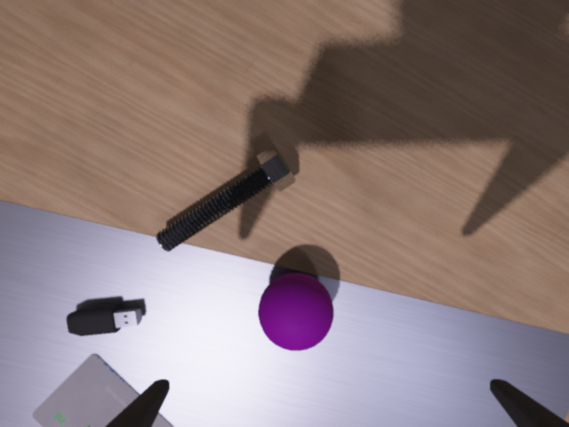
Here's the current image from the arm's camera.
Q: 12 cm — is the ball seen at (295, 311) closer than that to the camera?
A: no
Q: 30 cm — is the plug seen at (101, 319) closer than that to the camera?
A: yes
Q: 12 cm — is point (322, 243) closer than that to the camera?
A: no
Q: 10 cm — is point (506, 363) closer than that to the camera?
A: no
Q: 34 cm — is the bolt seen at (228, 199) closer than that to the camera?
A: yes
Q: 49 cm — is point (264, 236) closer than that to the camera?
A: yes
